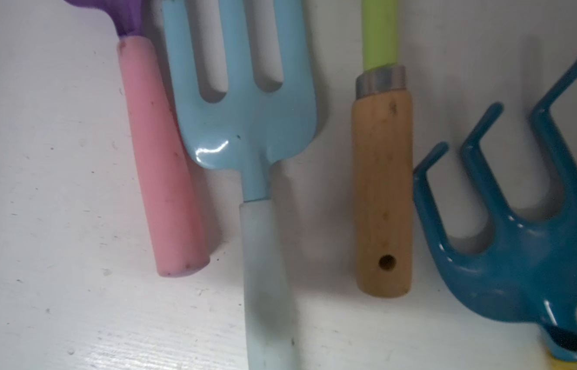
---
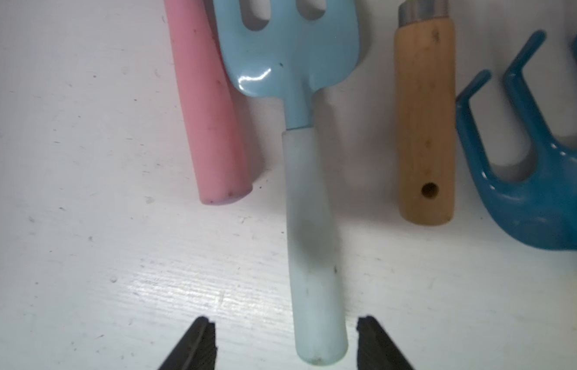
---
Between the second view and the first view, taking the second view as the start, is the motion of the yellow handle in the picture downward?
yes
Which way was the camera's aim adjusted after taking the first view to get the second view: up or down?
down
